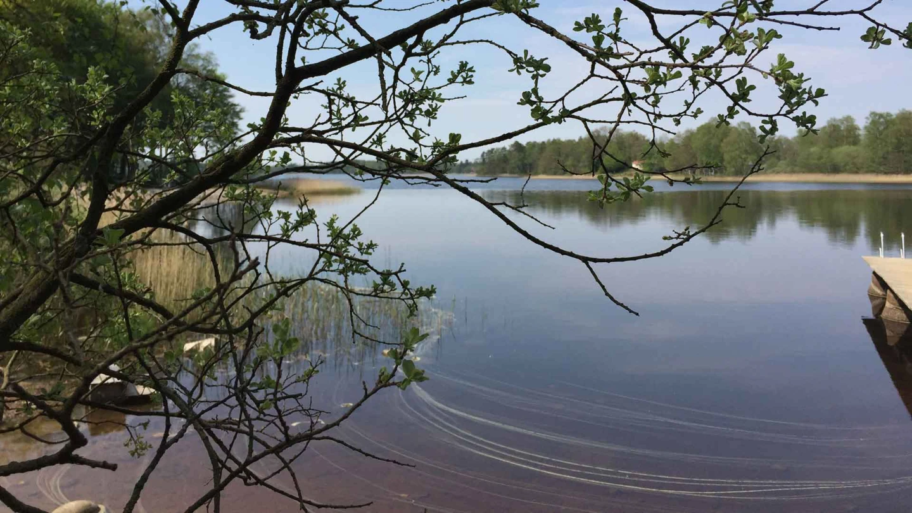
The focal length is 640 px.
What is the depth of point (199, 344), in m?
7.35
